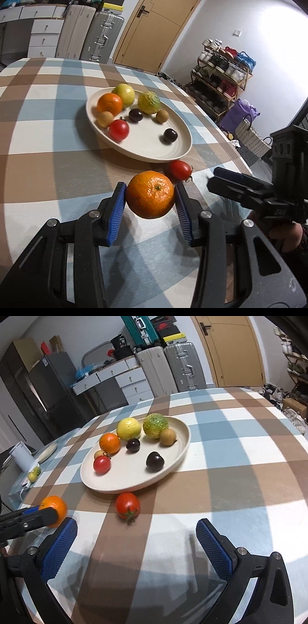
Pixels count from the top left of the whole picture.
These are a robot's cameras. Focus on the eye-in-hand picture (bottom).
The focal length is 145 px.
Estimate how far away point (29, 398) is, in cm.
180.4
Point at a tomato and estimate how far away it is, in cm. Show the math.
Position in the image: (127, 507)
Endpoints: (117, 496), (136, 516)
Size in the image = sqrt((136 - 117)^2 + (516 - 496)^2) = 28 px
True size: about 3.2 cm
Depth = focal length * true size / size in the image = 145 * 3.2 / 28 = 16.6 cm
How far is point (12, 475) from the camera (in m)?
0.948
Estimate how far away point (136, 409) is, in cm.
46.2
